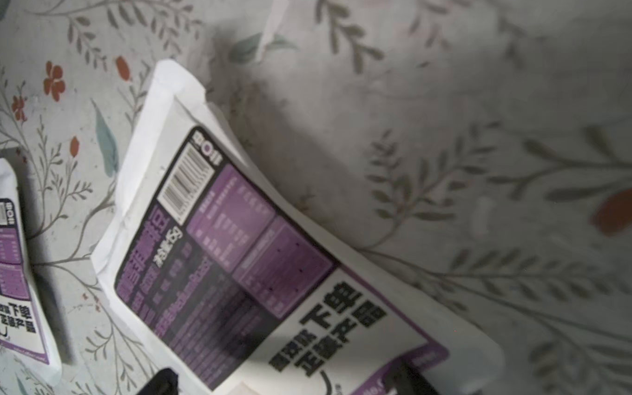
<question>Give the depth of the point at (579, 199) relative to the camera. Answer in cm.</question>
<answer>7.7 cm.</answer>
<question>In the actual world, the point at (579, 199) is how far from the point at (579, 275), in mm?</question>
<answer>Around 17 mm, point to point.</answer>
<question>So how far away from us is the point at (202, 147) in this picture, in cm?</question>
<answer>Roughly 9.6 cm.</answer>
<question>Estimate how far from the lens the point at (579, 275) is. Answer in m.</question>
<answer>Roughly 0.079 m.</answer>
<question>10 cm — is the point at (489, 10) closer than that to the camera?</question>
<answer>Yep.</answer>
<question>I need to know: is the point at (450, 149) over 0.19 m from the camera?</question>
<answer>Nope.</answer>
